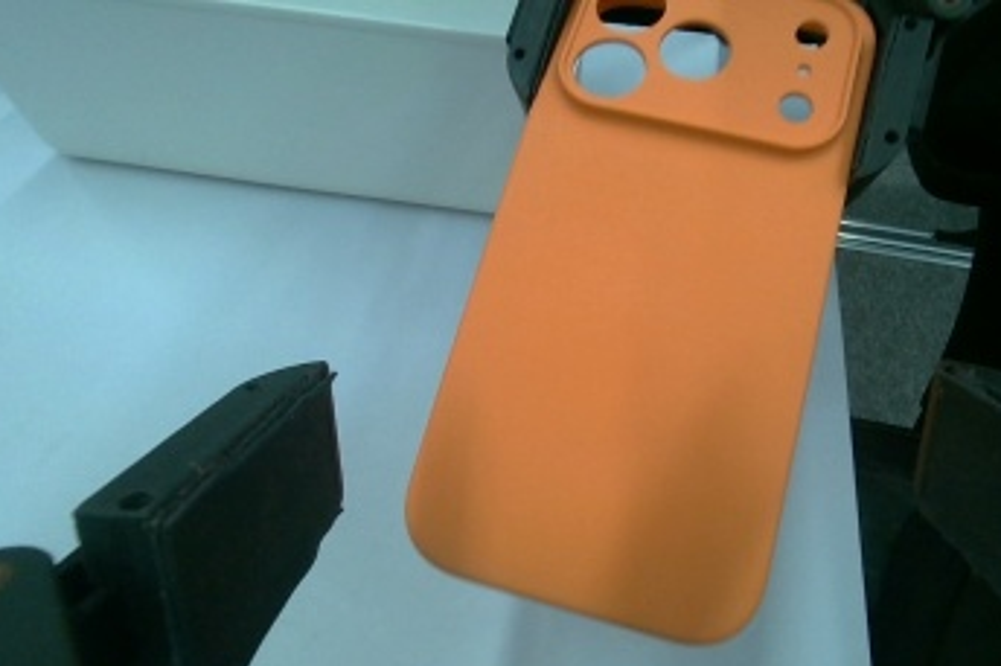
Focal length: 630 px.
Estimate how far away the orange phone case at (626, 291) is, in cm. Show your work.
Actual span ≈ 7.2 cm
Edges: (485, 261), (815, 332)
Span in pixels = √((815 − 485)² + (332 − 261)²) = 338 px
Depth = focal length × actual span ÷ span in pixels = 630 × 7.2 ÷ 338 = 13.4 cm
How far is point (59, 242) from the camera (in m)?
0.288
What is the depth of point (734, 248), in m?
0.136
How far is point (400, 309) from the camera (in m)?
0.270
